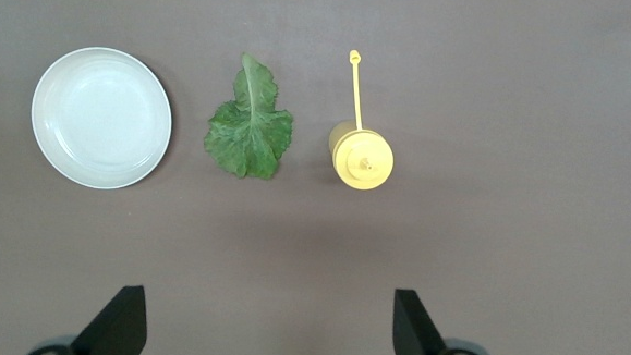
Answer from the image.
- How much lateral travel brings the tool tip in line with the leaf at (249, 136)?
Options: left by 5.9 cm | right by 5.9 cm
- left by 5.9 cm
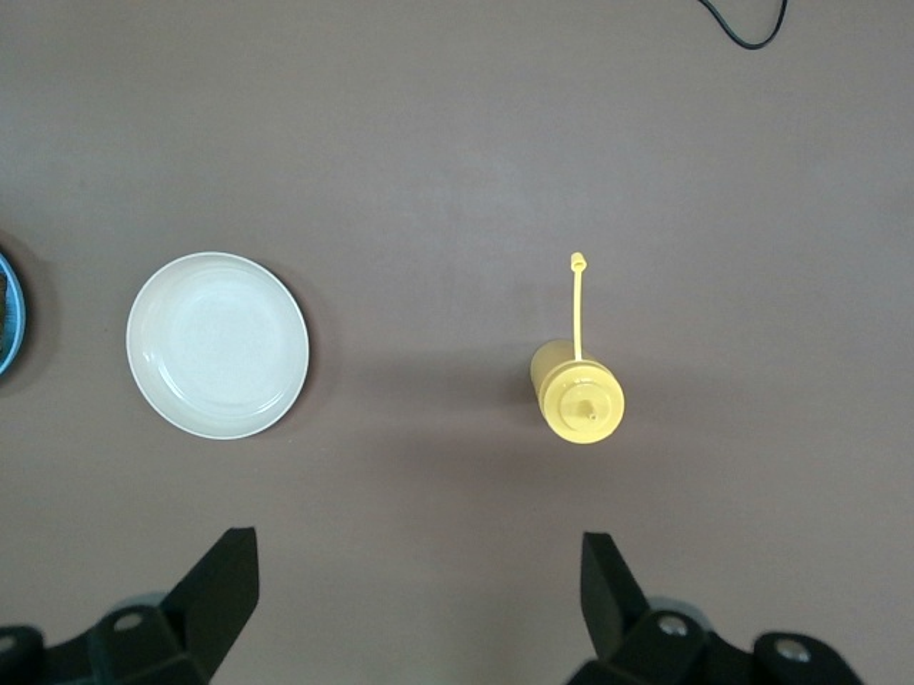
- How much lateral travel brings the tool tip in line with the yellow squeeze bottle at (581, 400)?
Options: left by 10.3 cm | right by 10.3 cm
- right by 10.3 cm
